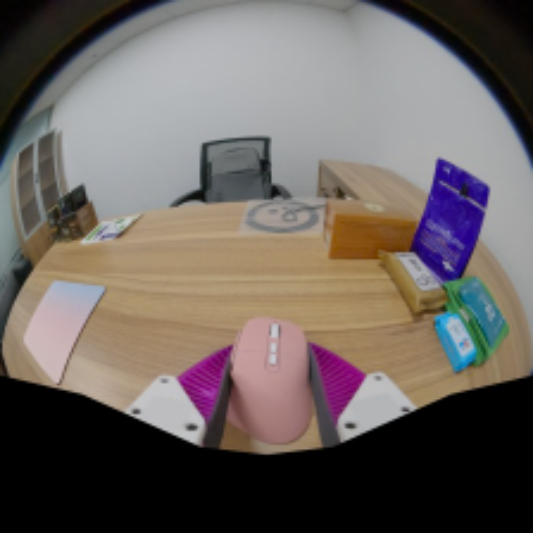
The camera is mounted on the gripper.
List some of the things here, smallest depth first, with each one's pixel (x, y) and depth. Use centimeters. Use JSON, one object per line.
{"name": "brown snack package", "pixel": [434, 296], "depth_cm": 19.7}
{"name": "wooden box", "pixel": [353, 229], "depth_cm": 28.2}
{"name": "transparent sheet", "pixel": [293, 215], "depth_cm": 44.4}
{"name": "colorful paper card", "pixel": [110, 229], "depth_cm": 47.3}
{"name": "black office chair", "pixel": [231, 170], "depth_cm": 100.9}

